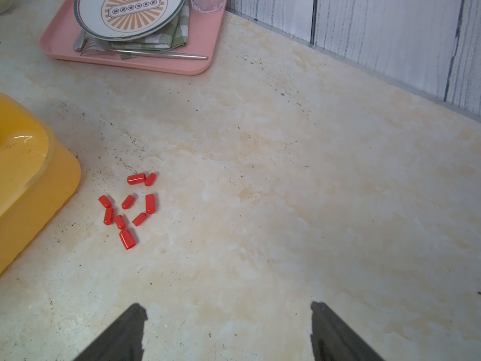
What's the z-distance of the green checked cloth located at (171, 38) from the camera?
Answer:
13.4 inches.
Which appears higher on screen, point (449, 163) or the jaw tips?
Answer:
Point (449, 163).
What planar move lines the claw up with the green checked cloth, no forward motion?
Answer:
4.0 inches to the left and 5.9 inches up.
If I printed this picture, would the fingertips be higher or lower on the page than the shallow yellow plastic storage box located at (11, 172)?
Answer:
Lower.
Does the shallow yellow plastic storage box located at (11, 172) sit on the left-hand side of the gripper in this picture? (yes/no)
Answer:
Yes.
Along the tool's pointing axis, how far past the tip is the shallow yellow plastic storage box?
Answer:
7.7 inches.
